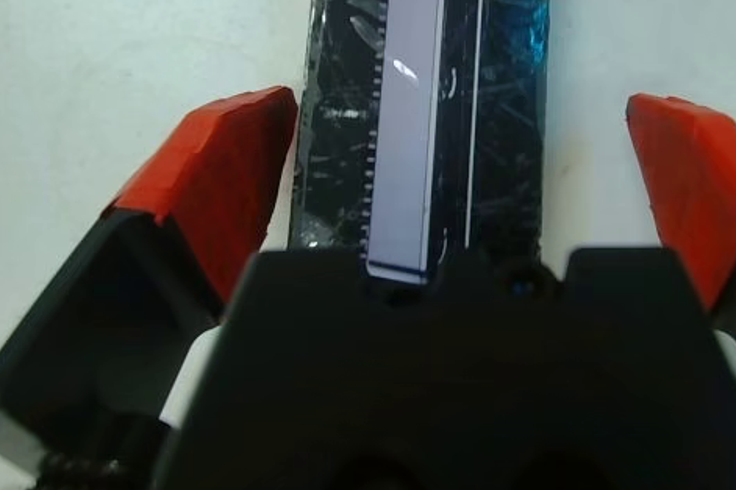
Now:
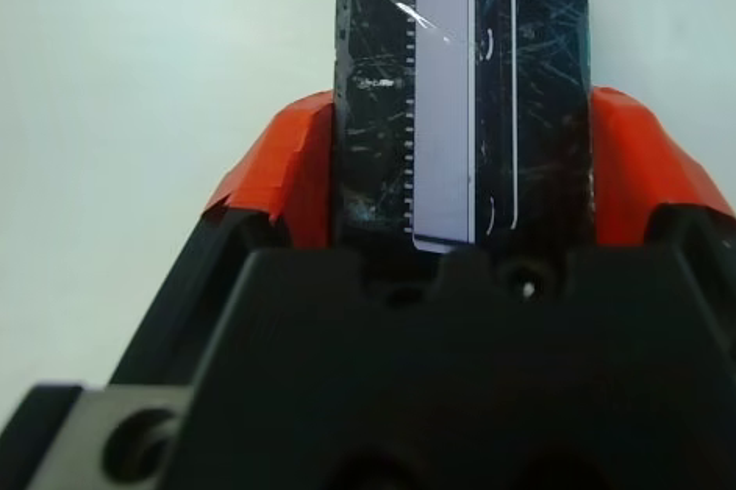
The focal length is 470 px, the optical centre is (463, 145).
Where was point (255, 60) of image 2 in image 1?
[73, 74]
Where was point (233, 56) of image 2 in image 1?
[44, 76]
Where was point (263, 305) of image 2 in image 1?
on the gripper
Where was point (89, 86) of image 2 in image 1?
out of view
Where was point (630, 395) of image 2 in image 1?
on the gripper
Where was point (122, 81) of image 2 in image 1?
out of view
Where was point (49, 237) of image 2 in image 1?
out of view
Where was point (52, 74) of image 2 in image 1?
out of view
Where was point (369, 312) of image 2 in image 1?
on the gripper
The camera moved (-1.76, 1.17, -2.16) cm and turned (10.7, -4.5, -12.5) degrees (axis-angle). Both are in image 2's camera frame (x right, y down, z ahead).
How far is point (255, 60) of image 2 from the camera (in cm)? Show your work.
In image 1: (73, 74)
Lens distortion: small
Corrected for the turn = (73, 74) rotated by (-10.7, 4.5, 12.5) degrees = (153, 91)
Parallax in x = 153 - 255 = -102 px
Pixels from centre = 153 - 463 = -310 px
Depth = (focal length * move right - pixels from centre * move ahead) / parallax = (470 * (-1.76) - (-310) * (-2.16)) / (-102) = (-827.2 - 669.6) / (-102) = -1496.8 / (-102) = 14.7 cm
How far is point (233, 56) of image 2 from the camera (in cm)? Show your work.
In image 1: (44, 76)
Lens distortion: small
Corrected for the turn = (44, 76) rotated by (-10.7, 4.5, 12.5) degrees = (128, 88)
Parallax in x = 128 - 233 = -105 px
Pixels from centre = 128 - 463 = -335 px
Depth = (focal length * move right - pixels from centre * move ahead) / parallax = (470 * (-1.76) - (-335) * (-2.16)) / (-105) = (-827.2 - 723.6) / (-105) = -1550.8 / (-105) = 14.8 cm
